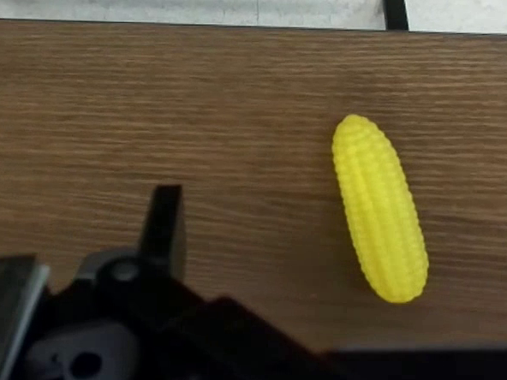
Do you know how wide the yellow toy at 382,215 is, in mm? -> 32 mm
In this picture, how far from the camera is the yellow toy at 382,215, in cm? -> 29.4 cm
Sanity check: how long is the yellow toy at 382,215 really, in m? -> 0.096 m
